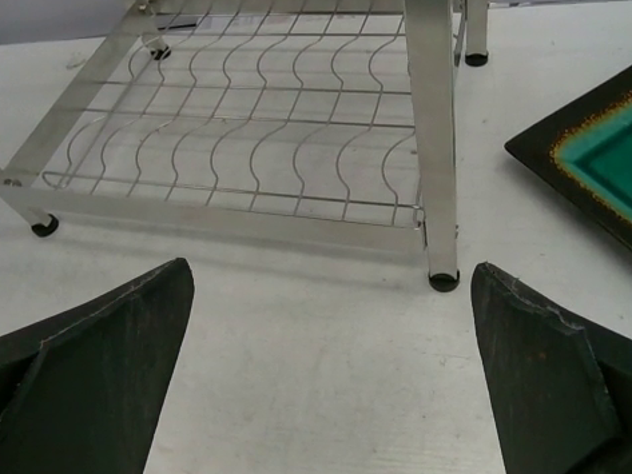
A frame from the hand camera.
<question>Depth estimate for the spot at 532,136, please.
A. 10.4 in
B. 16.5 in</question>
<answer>B. 16.5 in</answer>
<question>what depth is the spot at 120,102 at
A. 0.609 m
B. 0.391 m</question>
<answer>A. 0.609 m</answer>
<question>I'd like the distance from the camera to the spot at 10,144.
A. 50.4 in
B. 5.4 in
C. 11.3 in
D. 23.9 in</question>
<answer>D. 23.9 in</answer>
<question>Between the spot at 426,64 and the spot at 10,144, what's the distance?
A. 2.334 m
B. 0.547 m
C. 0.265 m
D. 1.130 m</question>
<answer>B. 0.547 m</answer>
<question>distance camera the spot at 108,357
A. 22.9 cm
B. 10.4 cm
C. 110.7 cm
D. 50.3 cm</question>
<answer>B. 10.4 cm</answer>
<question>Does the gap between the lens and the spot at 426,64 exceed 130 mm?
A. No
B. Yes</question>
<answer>B. Yes</answer>
